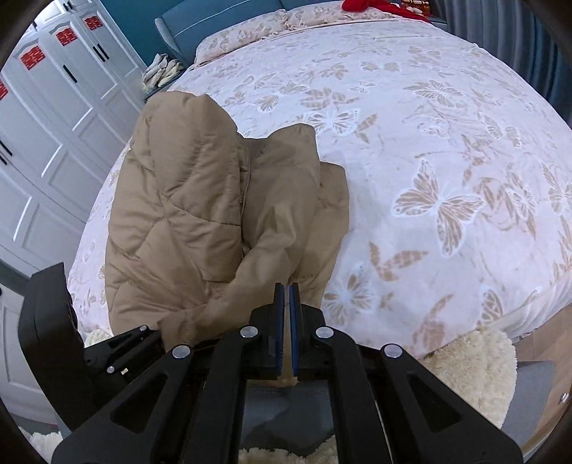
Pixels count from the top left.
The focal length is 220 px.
Query: Is the spot at pixel <349, 84> further back in the scene than the spot at pixel <442, 175>?
Result: Yes
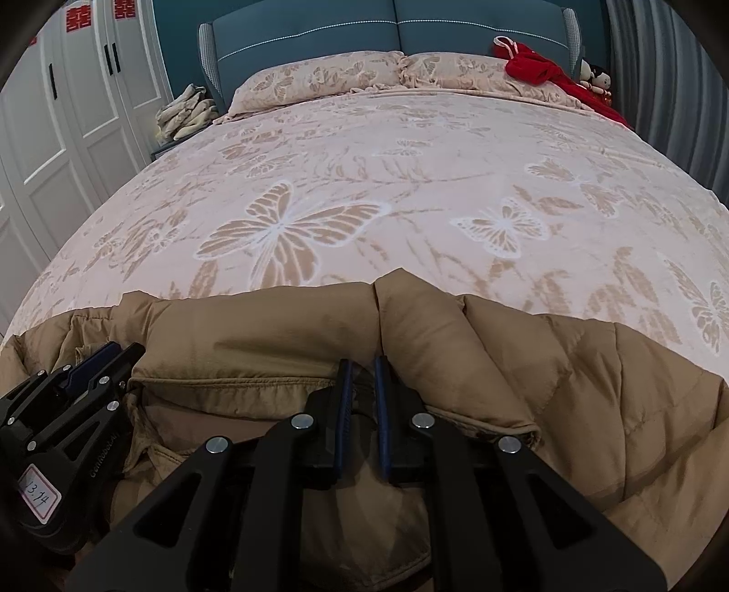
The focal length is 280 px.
Query: Is the spot at pixel <403, 415> further back in the scene than the spot at pixel <126, 345>?
Result: No
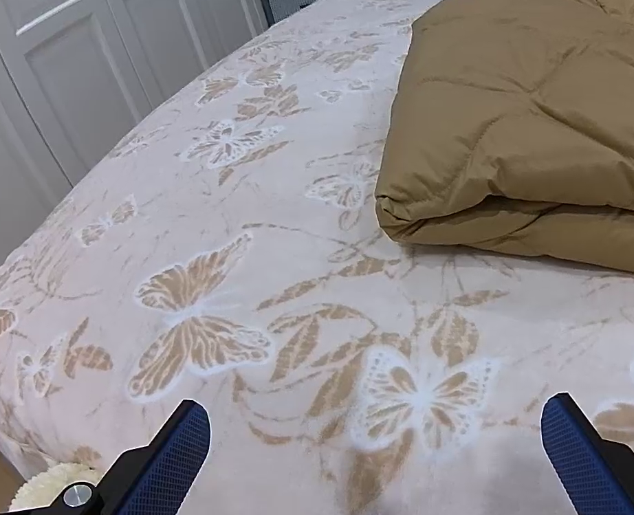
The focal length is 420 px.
Query: Is the spot at pixel <190, 123> further back in the scene than the spot at pixel <45, 234>?
Result: Yes
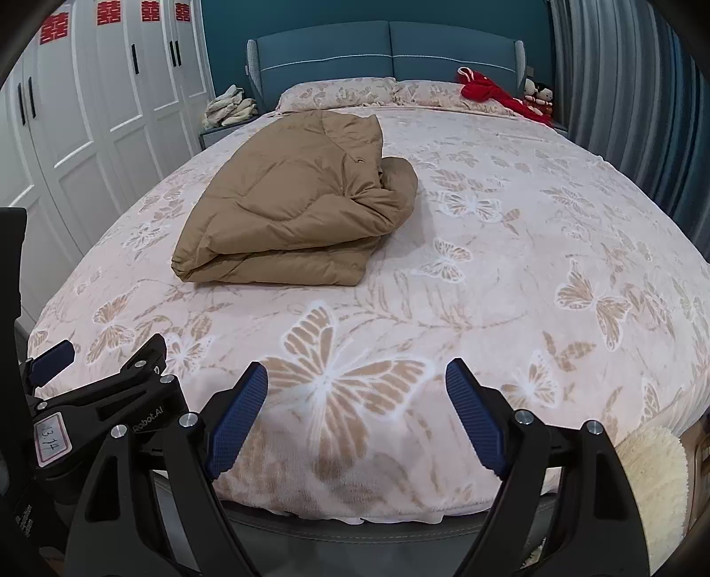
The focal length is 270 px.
Query: Is the spot at pixel <227, 363> further back in the scene than the spot at pixel <362, 521>?
Result: Yes
